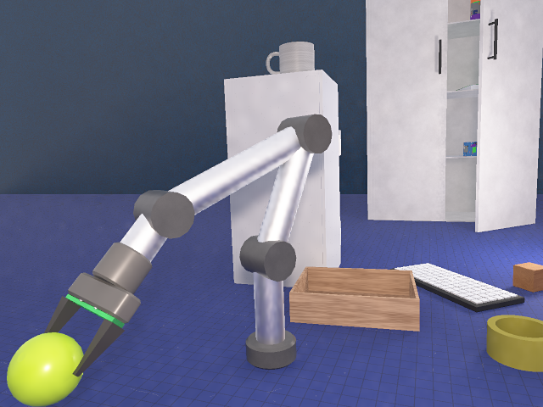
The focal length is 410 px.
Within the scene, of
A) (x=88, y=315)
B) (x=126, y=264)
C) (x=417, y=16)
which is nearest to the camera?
(x=126, y=264)

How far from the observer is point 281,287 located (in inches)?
25.83

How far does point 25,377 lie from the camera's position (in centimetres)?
44.0

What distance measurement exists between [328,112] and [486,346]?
2.048 ft

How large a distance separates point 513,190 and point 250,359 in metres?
1.452

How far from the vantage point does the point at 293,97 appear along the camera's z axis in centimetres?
97.6

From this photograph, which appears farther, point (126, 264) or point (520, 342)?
point (520, 342)

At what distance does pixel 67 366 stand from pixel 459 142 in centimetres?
203.5

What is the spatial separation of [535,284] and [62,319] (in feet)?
3.167

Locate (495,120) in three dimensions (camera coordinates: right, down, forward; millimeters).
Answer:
(857, -317, 1573)

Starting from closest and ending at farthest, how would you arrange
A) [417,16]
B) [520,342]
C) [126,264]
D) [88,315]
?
[126,264] → [520,342] → [88,315] → [417,16]

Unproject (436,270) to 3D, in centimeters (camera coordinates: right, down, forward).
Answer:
(43.2, 17.6, 107.3)

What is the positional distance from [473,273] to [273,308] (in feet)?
2.282

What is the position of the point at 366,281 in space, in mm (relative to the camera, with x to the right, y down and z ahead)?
(222, 182, 962)

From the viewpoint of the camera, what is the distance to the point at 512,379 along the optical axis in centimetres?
59.6

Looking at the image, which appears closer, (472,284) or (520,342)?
(520,342)

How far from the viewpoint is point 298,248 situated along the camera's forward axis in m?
1.020

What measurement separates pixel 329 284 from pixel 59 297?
2.209 feet

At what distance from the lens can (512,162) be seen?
5.363ft

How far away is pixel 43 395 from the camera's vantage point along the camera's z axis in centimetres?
44.4

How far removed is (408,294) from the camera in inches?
37.06

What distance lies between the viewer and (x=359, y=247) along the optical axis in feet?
4.714

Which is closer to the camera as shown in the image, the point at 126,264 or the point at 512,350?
the point at 126,264
